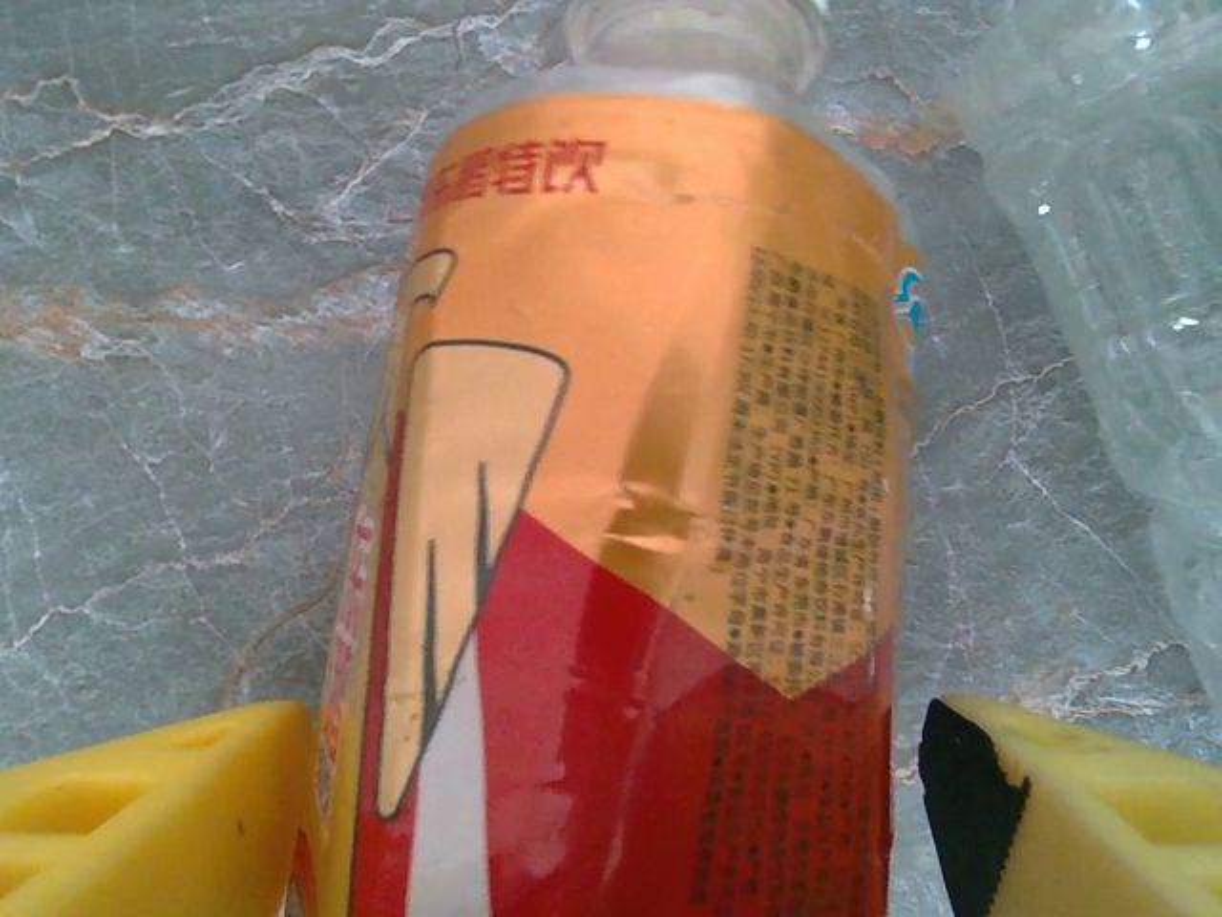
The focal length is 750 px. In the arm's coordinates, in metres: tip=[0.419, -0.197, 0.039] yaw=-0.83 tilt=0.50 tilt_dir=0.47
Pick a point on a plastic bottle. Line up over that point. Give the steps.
Plastic bottle: pixel (631, 480)
Going straight down, the gripper lands at: (611, 738)
Offset right in the picture ≈ -0.002 m
Offset up in the picture ≈ 0.032 m
Picture right, in the arm's axes = (cos(yaw), sin(yaw)) = (cos(-0.83), sin(-0.83)) = (0.675, -0.738)
Picture up, in the arm's axes = (-sin(yaw), cos(yaw)) = (0.738, 0.675)
Move = offset right × picture right + offset up × picture up = -0.002 × (0.675, -0.738) + 0.032 × (0.738, 0.675) = (0.022, 0.023) m
Target = tip + move = (0.419, -0.197) + (0.022, 0.023) = (0.441, -0.174) m
Length of the move = √(0.022² + 0.023²) = 0.032 m
Lined up before moving (within 0.02 m)? 0.032 ≥ 0.02, so no
